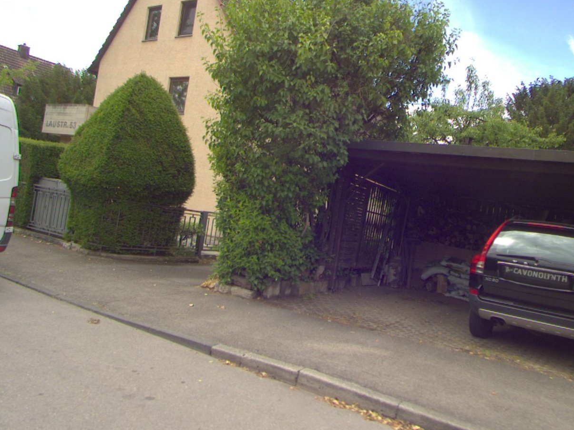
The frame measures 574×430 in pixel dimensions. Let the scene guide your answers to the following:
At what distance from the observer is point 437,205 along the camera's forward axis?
11.7 metres

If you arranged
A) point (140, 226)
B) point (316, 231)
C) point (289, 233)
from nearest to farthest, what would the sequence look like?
point (289, 233)
point (316, 231)
point (140, 226)

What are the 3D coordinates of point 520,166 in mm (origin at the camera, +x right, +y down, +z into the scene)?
(3241, -644, 6221)

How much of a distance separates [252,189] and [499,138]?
7.26 metres

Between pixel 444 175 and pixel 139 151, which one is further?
pixel 139 151

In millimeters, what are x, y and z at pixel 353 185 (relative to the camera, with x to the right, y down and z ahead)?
(1293, -533, 8950)

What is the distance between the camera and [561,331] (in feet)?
17.1

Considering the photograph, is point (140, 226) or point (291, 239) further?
point (140, 226)

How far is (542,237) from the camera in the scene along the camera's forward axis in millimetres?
7638

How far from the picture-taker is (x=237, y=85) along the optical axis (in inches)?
282

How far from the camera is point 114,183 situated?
9662mm

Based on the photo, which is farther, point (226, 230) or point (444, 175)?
point (444, 175)

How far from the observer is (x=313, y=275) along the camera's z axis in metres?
8.49

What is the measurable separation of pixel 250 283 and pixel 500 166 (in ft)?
13.4

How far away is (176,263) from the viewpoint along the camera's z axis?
11.1m

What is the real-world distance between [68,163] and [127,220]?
160 cm

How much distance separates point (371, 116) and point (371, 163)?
0.90 meters

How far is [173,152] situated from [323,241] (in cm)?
395

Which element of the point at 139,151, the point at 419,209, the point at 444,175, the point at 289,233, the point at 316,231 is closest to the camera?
the point at 289,233

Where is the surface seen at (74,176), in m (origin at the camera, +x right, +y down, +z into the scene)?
(-4.24, -0.74, 9.99)

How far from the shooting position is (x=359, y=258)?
32.3 feet

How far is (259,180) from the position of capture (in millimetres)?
7138

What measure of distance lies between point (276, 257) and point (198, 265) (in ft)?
14.3
